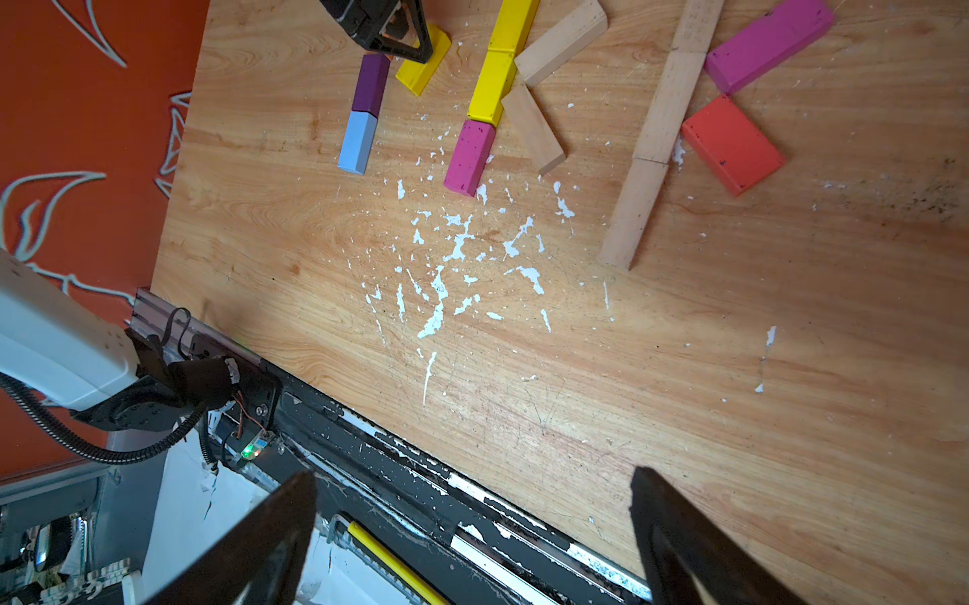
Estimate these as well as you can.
Sweeping across the image from its right edge, which of the small yellow block at (415,74) or the red block at (724,137) would the gripper draw level with first?
A. the red block
B. the small yellow block
A. the red block
If a background remover erased everything farther away than the nearer of the red block at (724,137) and the small yellow block at (415,74), would the red block at (724,137) survive?
A. yes
B. no
A. yes
To swap the red block at (724,137) and the small yellow block at (415,74), which way should someone at the camera slide the small yellow block at (415,74), right or left?
A. right
B. left
A. right
In 'the small yellow block at (415,74) is ___ the camera than the red block at (724,137)', which phrase, farther from or closer to, would make the sentence right?
A. farther from
B. closer to
A. farther from
